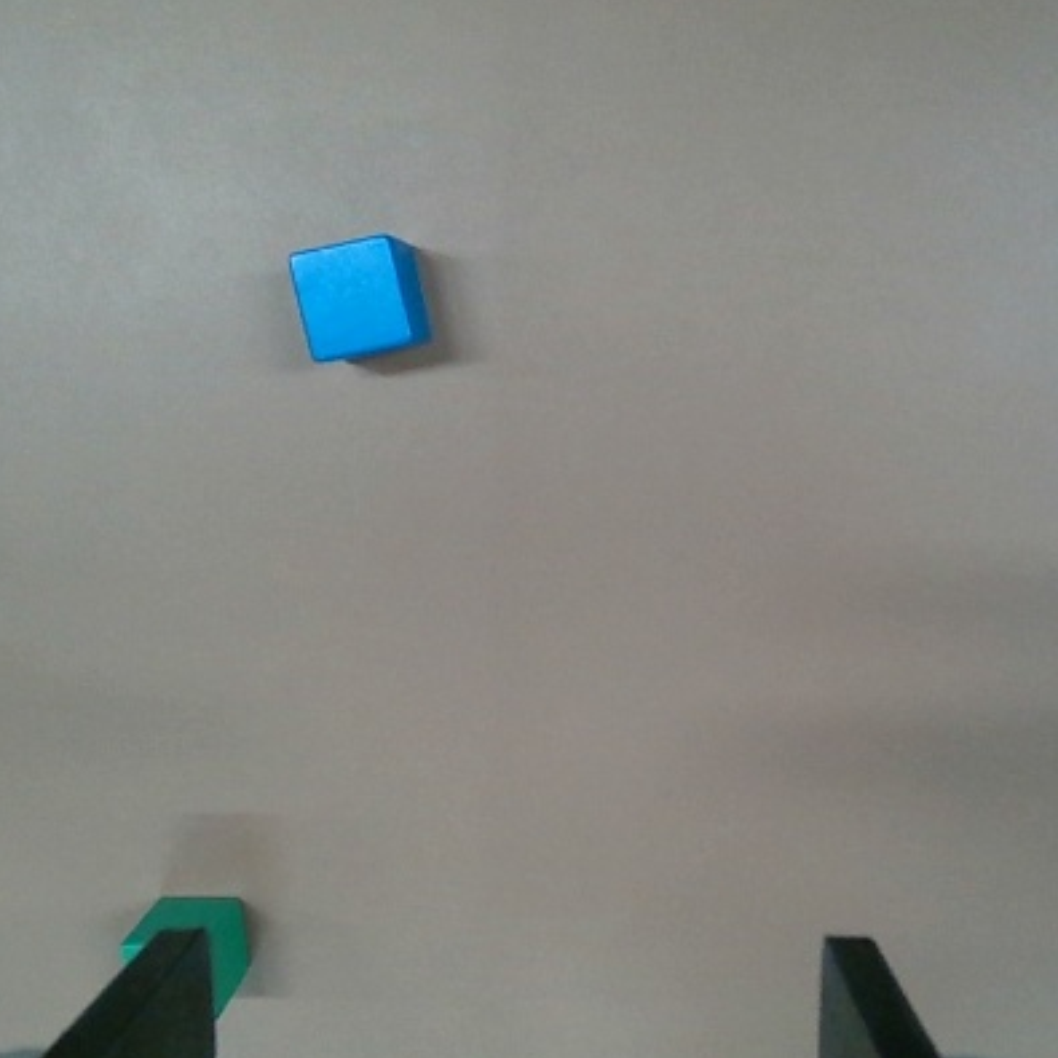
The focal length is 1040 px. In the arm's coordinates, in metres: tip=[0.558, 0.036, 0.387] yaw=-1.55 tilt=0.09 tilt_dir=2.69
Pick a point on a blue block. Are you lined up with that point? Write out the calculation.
Blue block: at (360, 287)
Spot straight below the gripper: (599, 551)
Offset right in the image ≈ -0.106 m
Offset up in the image ≈ 0.131 m
Image right, in the arm's axes = (cos(yaw), sin(yaw)) = (cos(-1.55), sin(-1.55)) = (0.021, -1.000)
Image up, in the arm's axes = (-sin(yaw), cos(yaw)) = (1.000, 0.021)
Move = offset right × image right + offset up × image up = -0.106 × (0.021, -1.000) + 0.131 × (1.000, 0.021) = (0.129, 0.109) m
Target = tip + move = (0.558, 0.036) + (0.129, 0.109) = (0.687, 0.145) m
Length of the move = √(0.129² + 0.109²) = 0.169 m
Lined up (within 0.02 m)? 0.169 ≥ 0.02, so no
